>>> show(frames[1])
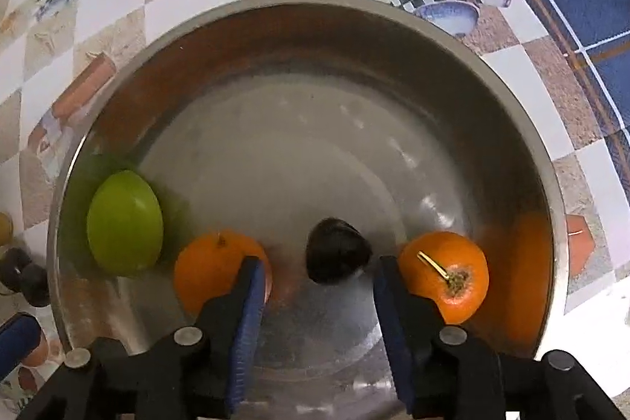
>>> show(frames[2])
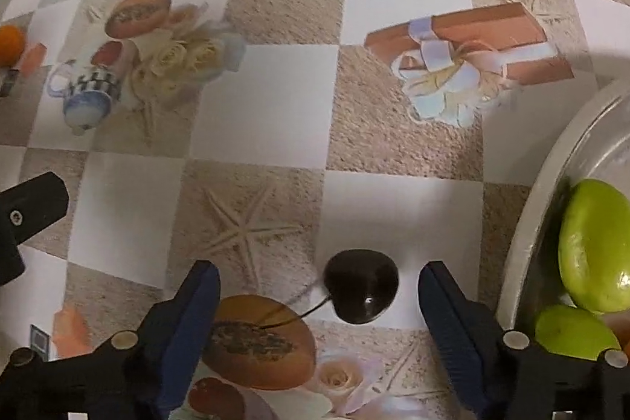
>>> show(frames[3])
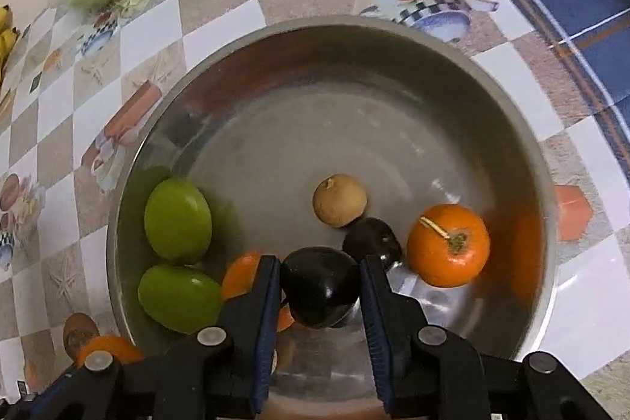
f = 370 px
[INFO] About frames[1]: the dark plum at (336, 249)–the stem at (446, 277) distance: 4.8 cm
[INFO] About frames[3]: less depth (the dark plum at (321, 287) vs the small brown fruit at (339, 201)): the dark plum
